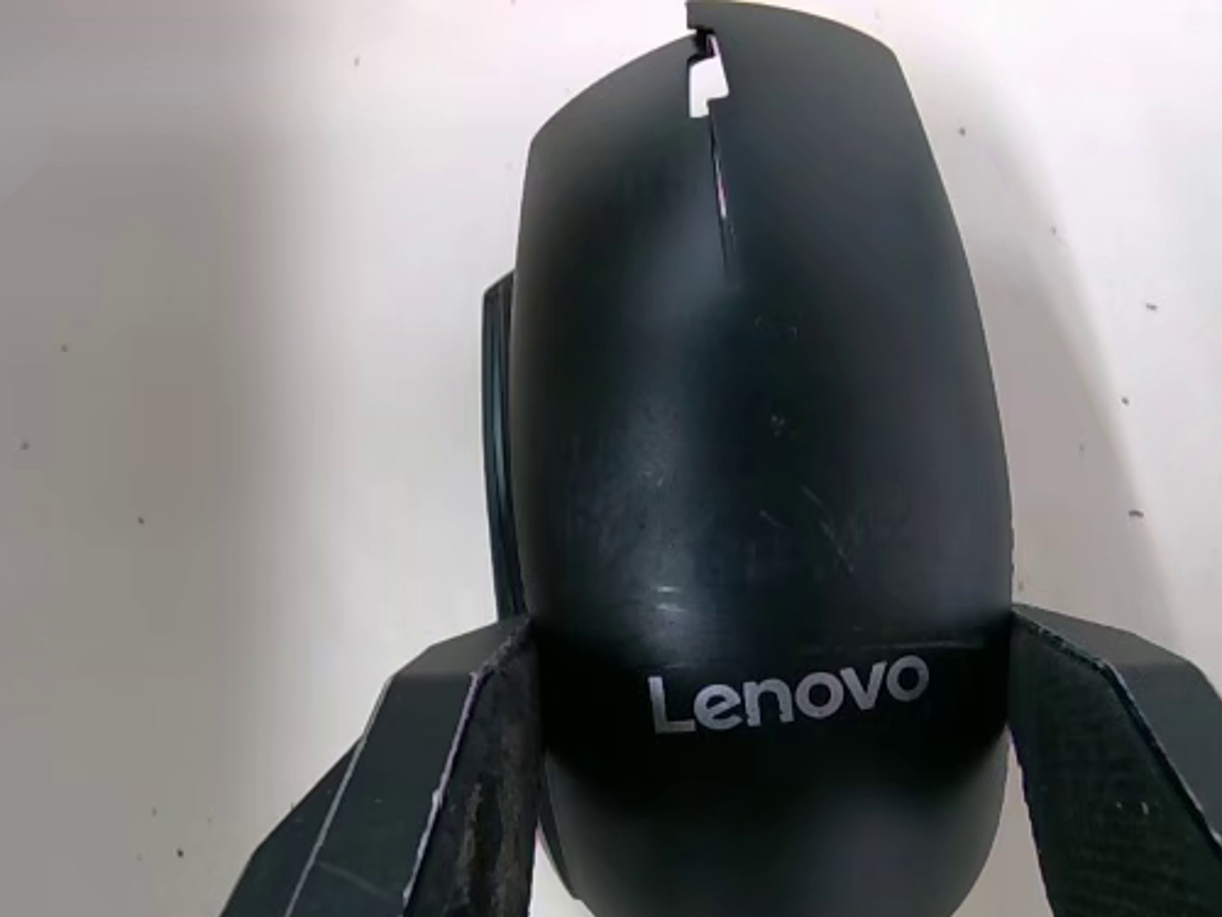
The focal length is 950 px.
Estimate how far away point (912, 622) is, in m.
0.087
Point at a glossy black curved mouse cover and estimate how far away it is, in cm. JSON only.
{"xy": [761, 478], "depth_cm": 8.9}
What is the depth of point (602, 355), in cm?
9.7
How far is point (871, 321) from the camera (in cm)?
9.5
